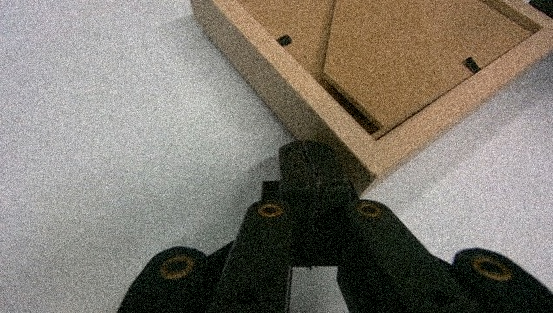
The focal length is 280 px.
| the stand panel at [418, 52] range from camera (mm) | 109 |
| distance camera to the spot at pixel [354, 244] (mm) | 62 |
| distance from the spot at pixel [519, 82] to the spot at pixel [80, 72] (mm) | 219 |
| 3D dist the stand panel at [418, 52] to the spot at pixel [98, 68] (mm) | 143 |
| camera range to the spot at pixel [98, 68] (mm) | 135 |
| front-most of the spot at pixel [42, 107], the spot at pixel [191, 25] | spot at pixel [42, 107] |
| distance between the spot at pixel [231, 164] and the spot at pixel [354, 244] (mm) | 65 |
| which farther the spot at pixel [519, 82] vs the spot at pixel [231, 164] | spot at pixel [519, 82] |
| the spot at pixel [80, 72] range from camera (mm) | 133 |
